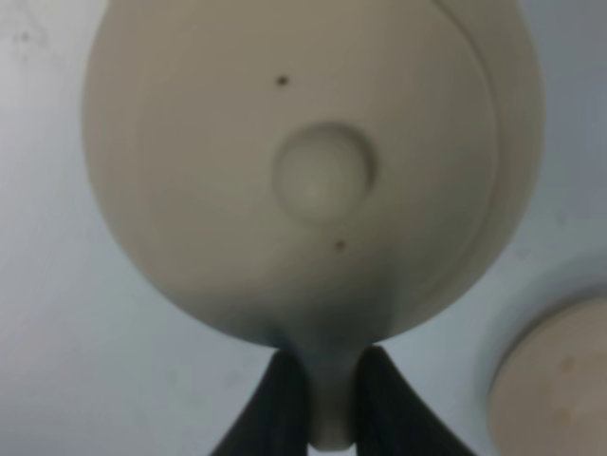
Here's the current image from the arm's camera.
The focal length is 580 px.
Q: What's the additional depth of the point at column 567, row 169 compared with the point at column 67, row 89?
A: Approx. 5.1cm
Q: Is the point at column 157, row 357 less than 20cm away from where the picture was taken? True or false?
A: False
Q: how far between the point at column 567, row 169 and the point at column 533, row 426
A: Approx. 12.8cm
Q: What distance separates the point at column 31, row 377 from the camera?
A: Approx. 23.8cm
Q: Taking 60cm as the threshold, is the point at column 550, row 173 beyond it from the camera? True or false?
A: False
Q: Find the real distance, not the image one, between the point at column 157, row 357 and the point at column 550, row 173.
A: Approx. 18.7cm
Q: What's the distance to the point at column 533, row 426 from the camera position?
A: Approx. 28.8cm
